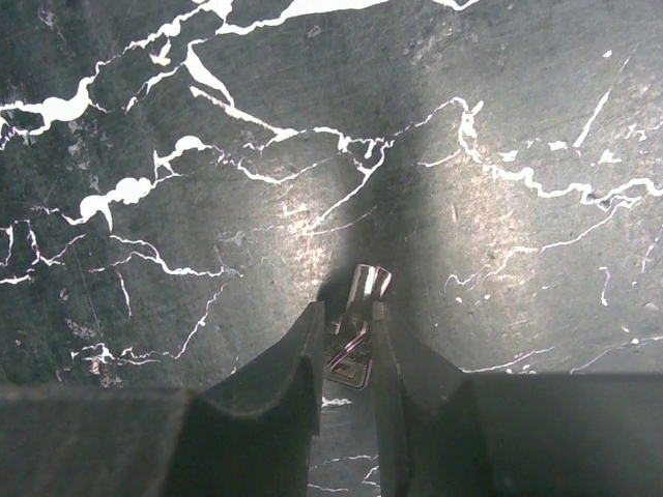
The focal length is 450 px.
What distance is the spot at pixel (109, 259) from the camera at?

6.4 inches.

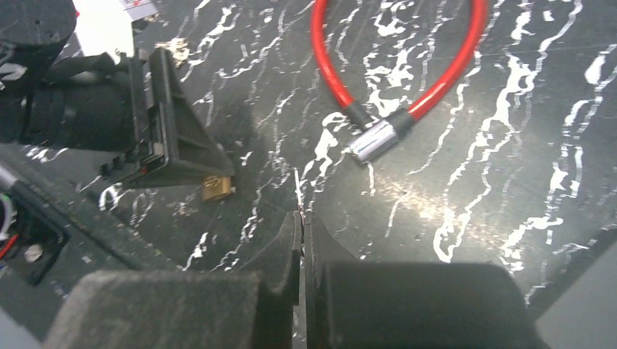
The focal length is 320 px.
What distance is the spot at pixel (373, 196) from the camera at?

11.4 inches.

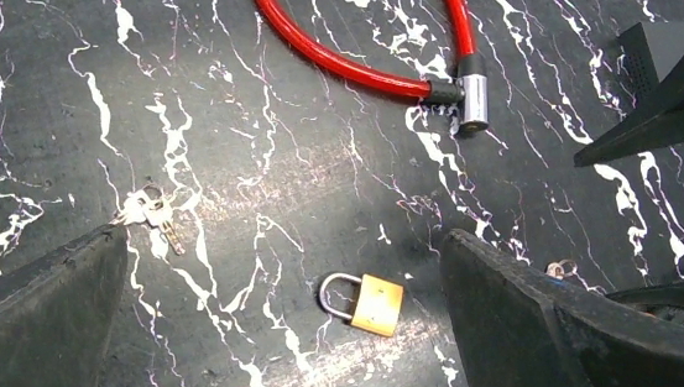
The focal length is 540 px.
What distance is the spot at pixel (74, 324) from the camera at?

4.4 inches.

